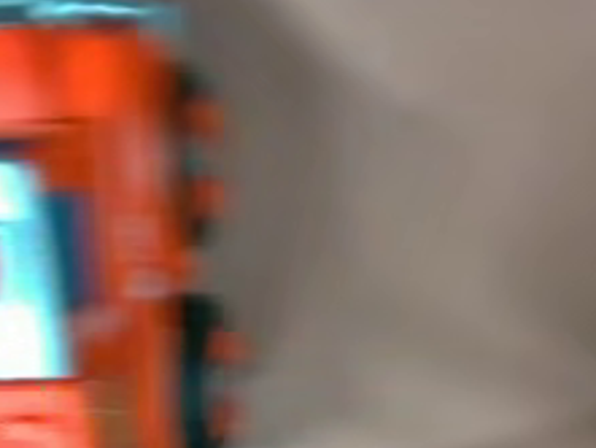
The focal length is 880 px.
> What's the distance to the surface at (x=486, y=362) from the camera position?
180 mm
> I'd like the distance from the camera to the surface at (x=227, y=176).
177 mm
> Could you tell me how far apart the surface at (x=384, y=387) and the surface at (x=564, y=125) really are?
65 mm
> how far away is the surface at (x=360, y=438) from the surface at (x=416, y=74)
78 mm
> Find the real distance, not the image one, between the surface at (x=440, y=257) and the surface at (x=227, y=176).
45 mm
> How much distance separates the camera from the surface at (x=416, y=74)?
169 mm
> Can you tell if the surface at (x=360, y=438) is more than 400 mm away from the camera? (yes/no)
no
